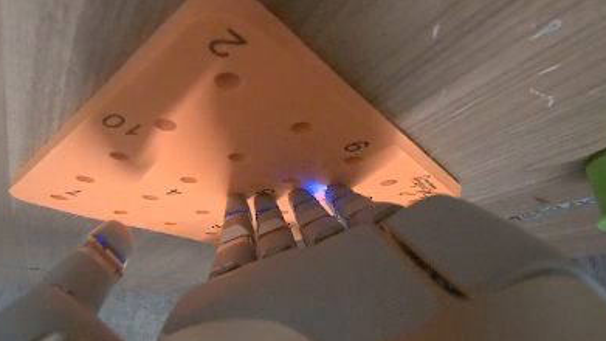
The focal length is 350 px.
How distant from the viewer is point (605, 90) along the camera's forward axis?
113 mm

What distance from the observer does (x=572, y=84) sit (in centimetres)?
11.1

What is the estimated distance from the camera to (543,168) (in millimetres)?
157

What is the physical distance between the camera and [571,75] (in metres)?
0.107
